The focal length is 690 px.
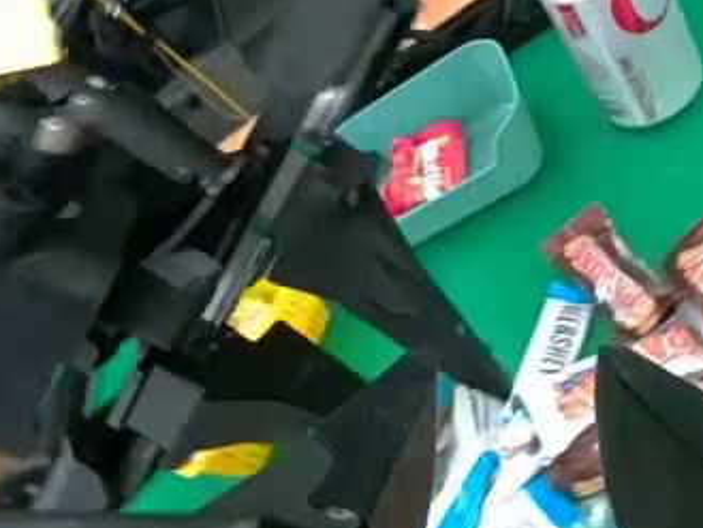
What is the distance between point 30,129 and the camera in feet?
0.50

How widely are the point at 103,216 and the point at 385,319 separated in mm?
72

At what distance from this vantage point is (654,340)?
0.32 meters

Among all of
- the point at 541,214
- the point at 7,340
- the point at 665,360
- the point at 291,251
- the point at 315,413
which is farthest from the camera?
the point at 541,214

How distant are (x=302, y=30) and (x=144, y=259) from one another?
66mm

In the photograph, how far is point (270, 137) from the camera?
0.567 feet

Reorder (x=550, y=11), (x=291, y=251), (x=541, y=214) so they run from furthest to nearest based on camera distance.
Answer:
1. (x=541, y=214)
2. (x=550, y=11)
3. (x=291, y=251)

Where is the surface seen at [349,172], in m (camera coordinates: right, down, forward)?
(0.000, -0.023, 0.177)

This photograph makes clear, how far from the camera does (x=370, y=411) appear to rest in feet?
0.27

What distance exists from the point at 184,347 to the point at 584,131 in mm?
338

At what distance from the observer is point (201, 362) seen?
0.20m

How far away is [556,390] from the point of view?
1.114 ft

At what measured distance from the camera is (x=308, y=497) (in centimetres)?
6.3

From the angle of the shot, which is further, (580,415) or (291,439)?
(580,415)

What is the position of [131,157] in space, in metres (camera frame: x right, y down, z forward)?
(-0.050, -0.025, 0.166)

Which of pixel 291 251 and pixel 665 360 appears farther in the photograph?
pixel 665 360

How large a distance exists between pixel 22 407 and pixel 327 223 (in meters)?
0.08

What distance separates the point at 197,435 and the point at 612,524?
0.20 meters

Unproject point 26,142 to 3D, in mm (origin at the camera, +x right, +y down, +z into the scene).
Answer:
(-66, -25, 150)

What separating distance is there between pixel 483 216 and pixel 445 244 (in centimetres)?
3.3

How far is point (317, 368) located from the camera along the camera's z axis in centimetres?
21.8

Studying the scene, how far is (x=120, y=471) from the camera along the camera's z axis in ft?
0.67

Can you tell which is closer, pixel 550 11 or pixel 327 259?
pixel 327 259
